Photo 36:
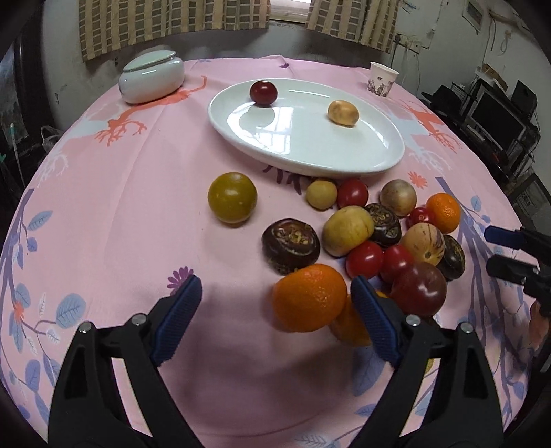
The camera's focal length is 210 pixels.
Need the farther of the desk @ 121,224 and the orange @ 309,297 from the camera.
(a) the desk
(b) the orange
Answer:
(a)
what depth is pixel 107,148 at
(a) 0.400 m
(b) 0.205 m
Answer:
(b)
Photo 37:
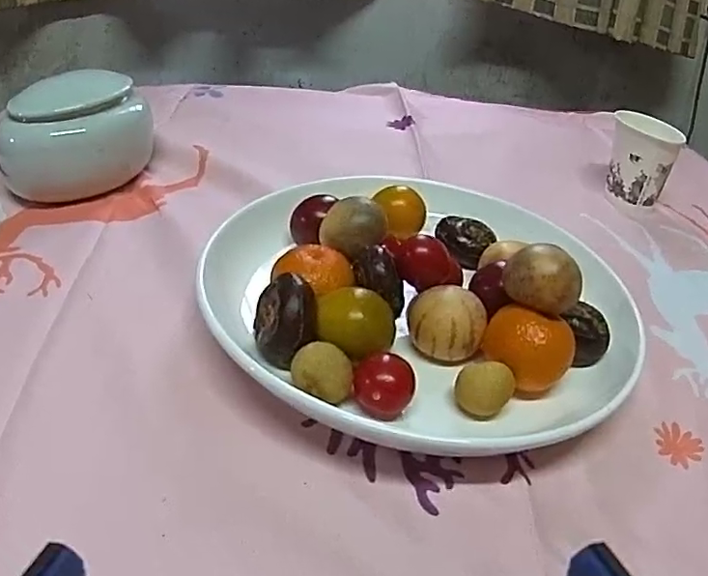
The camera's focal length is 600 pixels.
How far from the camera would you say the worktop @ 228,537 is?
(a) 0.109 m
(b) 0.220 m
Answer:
(b)
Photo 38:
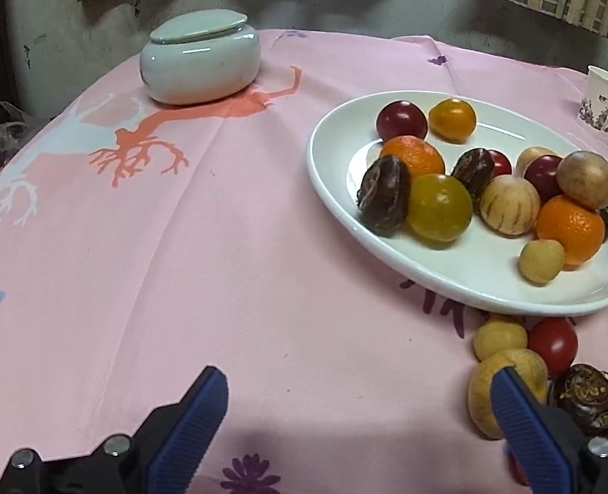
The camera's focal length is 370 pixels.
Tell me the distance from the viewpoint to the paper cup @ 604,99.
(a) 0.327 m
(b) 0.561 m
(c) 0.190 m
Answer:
(a)
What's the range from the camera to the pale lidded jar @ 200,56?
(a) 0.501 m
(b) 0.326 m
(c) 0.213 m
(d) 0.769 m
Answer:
(b)
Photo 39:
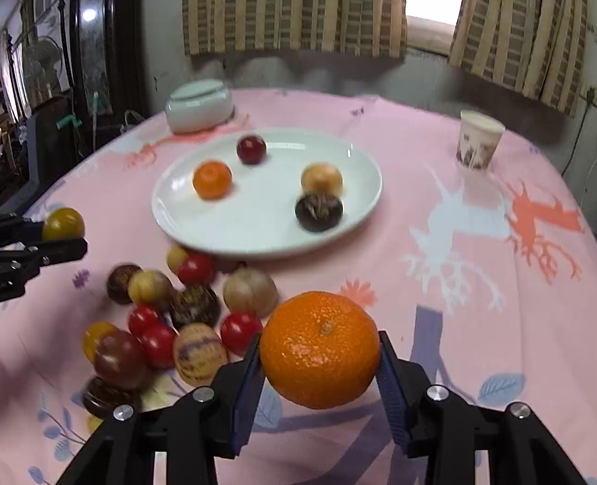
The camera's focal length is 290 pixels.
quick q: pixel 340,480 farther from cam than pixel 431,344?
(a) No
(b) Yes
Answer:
(a)
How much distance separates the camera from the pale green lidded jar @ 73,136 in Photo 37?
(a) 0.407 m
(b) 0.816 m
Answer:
(a)
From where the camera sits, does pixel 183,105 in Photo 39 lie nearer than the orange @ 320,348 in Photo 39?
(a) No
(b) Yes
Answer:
(a)
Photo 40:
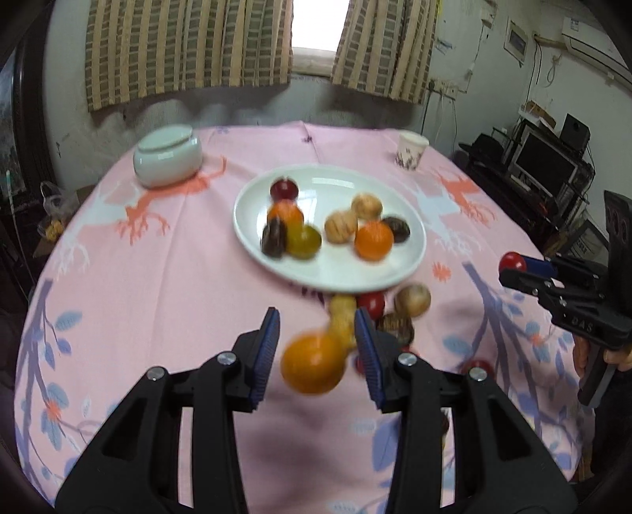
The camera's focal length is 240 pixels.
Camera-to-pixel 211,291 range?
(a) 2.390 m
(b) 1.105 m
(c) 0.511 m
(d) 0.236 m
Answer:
(d)
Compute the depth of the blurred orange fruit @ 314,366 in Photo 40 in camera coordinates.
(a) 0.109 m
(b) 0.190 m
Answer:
(a)
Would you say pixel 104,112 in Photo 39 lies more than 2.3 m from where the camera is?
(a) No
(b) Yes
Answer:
(a)
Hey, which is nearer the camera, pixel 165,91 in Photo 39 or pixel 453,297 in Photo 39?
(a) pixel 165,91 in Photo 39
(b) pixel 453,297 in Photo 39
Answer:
(b)
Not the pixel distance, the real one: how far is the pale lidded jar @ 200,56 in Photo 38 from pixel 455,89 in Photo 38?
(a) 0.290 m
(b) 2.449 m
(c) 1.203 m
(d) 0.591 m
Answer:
(a)
